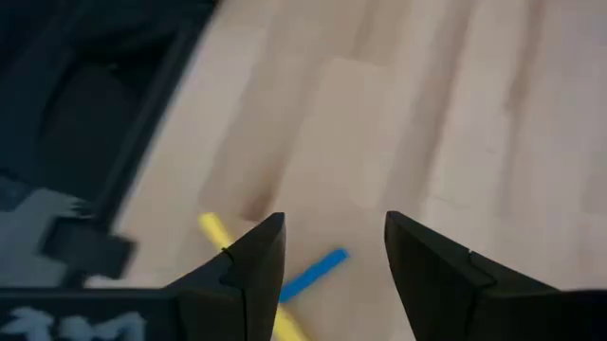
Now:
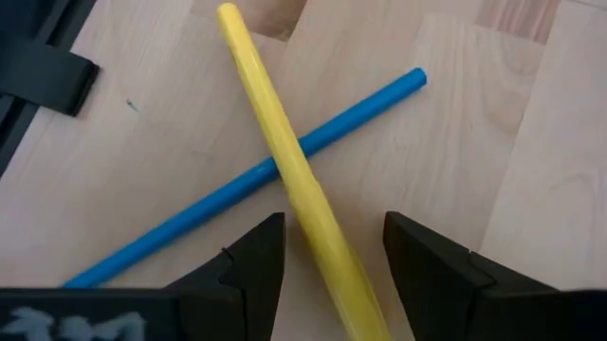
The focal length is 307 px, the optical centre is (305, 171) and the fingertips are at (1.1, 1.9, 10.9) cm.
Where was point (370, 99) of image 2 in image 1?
[313, 268]
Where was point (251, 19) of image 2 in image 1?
[236, 209]
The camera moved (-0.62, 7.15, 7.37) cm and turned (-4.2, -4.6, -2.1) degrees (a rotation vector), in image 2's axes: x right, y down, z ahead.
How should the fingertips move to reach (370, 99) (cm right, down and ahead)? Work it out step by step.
Same point in image 1: (313, 268)
Lens distortion: small
Corrected for the turn = (313, 268) rotated by (4.2, 4.6, 2.1) degrees = (334, 245)
Shift in y = 245 - 99 = 146 px
Pixels from centre = 245 - 171 = 74 px
Depth = (focal length * move down - pixels from centre * move ahead) / shift = (307 * 7.15 - 74 * 7.37) / 146 = (2195.05 - 545.38) / 146 = 1649.67 / 146 = 11.3 cm
Right of the camera = (x - centre x) * depth / focal length = (370 - 305) * 11.3 / 307 = 2.4 cm
Down from the camera = (y - centre y) * depth / focal length = (99 - 171) * 11.3 / 307 = -2.7 cm
Offset = (right, down, depth) - fingertips = (2.4, -2.7, 11.3) - (1.1, 1.9, 10.9) = (1.3, -4.6, 0.4) cm
Between the fingers? no
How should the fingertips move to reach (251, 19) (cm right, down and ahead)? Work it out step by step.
Same point in image 1: (236, 209)
Lens distortion: small
Corrected for the turn = (236, 209) rotated by (4.2, 4.6, 2.1) degrees = (261, 184)
Shift in y = 184 - 19 = 165 px
Pixels from centre = 184 - 171 = 13 px
Depth = (focal length * move down - pixels from centre * move ahead) / shift = (307 * 7.15 - 13 * 7.37) / 165 = (2195.05 - 95.81) / 165 = 2099.24 / 165 = 12.7 cm
Right of the camera = (x - centre x) * depth / focal length = (251 - 305) * 12.7 / 307 = -2.2 cm
Down from the camera = (y - centre y) * depth / focal length = (19 - 171) * 12.7 / 307 = -6.3 cm
Offset = (right, down, depth) - fingertips = (-2.2, -6.3, 12.7) - (1.1, 1.9, 10.9) = (-3.3, -8.2, 1.8) cm
Between the fingers? no
